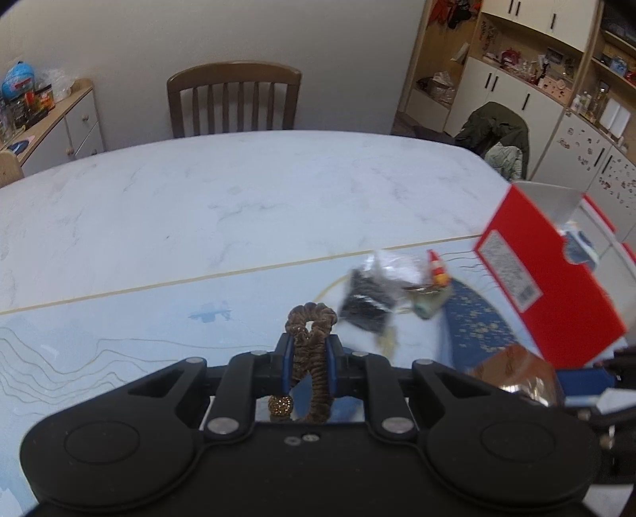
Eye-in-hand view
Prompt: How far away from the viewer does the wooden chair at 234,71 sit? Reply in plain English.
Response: Judging by eye, the wooden chair at 234,71 is 78 cm from the camera.

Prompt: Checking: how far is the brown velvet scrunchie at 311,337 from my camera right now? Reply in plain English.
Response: The brown velvet scrunchie at 311,337 appears at a camera distance of 16 cm.

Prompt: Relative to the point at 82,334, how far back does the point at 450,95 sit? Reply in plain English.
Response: The range offset of the point at 450,95 beyond the point at 82,334 is 190 cm.

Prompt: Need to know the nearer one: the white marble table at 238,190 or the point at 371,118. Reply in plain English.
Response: In the depth comparison of the white marble table at 238,190 and the point at 371,118, the closer one is the white marble table at 238,190.

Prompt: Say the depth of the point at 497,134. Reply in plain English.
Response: The point at 497,134 is at a depth of 117 cm.

